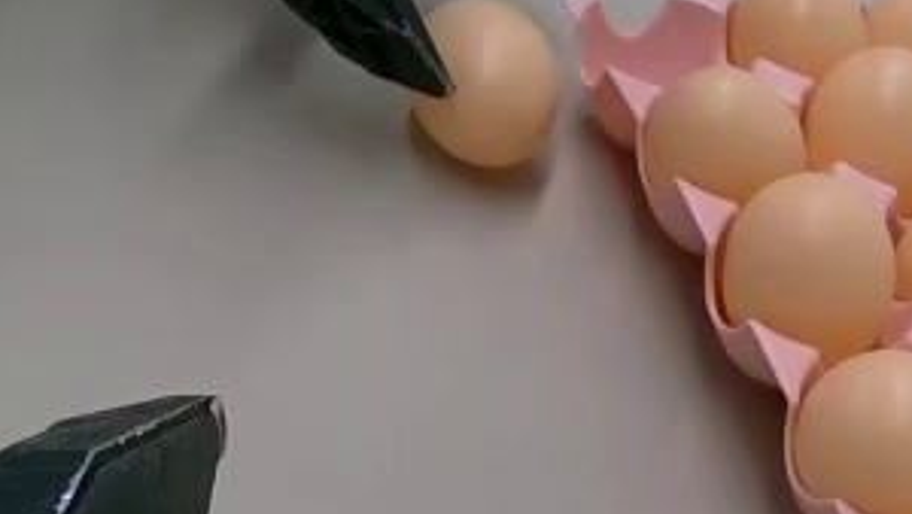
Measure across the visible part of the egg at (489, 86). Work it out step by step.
True size ~ 4.5 cm
Endpoints: (475, 167), (504, 2)
Size in pixels = sqrt((504 - 475)**2 + (167 - 2)**2) = 168 px
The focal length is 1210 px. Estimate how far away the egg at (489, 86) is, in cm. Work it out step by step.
Depth = focal length * true size / size in pixels = 1210 * 4.5 / 168 = 32.4 cm
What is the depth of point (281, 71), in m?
0.327
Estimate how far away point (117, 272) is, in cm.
26.9
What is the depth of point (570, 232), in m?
0.315
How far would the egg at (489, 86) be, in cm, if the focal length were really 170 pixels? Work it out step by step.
Depth = focal length * true size / size in pixels = 170 * 4.5 / 168 = 4.6 cm
